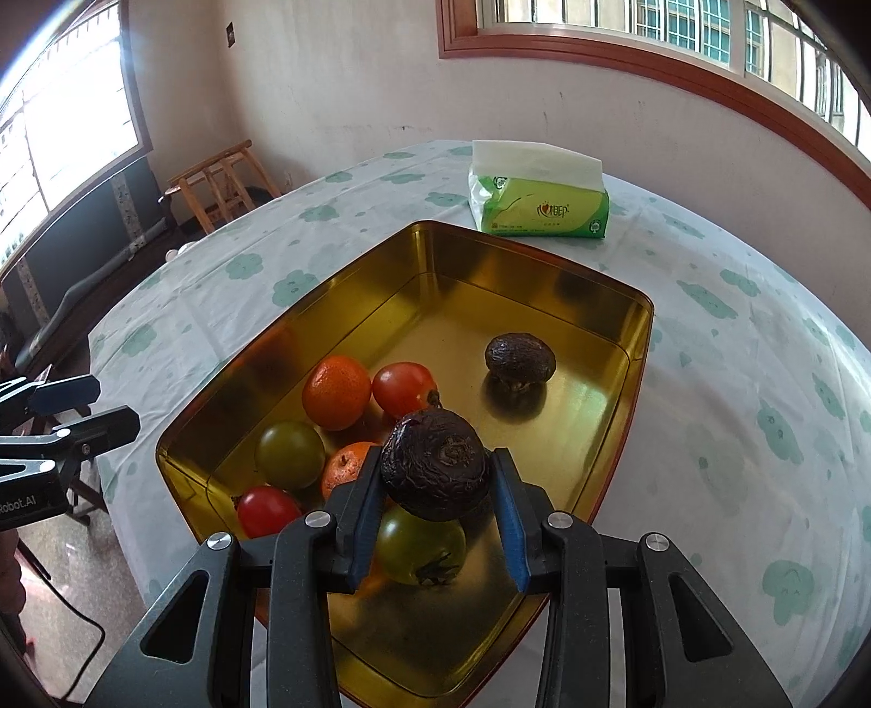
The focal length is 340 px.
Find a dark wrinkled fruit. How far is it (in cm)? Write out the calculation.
Position in the image: (519, 357)
Endpoints: (493, 338), (544, 384)
Apparent size = √((544 − 493)² + (384 − 338)²) = 69 px
Real size ≈ 3.7 cm
Distance = focal length × real size / apparent size = 340 × 3.7 / 69 = 18.2 cm
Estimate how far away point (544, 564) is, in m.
0.066
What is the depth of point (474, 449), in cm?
10.9
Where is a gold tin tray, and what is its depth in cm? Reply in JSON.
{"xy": [544, 284], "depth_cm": 21.0}
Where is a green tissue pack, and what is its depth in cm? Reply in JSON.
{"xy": [538, 201], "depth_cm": 27.0}
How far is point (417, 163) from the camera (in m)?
0.487
